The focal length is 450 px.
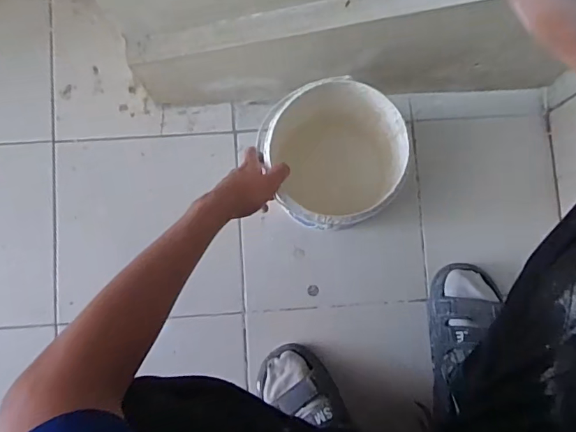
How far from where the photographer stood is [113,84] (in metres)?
0.779

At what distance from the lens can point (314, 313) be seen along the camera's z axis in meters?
0.733

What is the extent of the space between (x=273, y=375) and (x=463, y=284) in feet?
1.075

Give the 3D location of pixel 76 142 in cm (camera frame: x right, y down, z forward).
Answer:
(-35.5, -12.3, 77.0)

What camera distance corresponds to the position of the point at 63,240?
29.58 inches

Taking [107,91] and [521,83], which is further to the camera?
[107,91]

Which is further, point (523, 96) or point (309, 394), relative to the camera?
point (523, 96)

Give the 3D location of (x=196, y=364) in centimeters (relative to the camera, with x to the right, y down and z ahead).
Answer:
(-15.8, 25.9, 78.0)

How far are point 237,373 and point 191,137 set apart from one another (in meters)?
0.427

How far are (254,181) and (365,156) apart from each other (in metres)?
0.292

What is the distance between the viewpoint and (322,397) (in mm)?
656

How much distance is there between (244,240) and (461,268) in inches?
13.87

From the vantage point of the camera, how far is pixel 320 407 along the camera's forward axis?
649 millimetres

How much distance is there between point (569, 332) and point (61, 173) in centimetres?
75.1

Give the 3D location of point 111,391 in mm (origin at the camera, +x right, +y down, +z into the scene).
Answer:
(-122, 122, 312)

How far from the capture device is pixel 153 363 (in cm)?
71.3

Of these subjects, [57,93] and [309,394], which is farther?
[57,93]

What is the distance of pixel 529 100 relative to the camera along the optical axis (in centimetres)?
76.2

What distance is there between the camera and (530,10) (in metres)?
0.276

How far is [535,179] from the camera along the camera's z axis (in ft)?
2.505

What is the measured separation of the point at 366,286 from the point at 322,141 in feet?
0.820
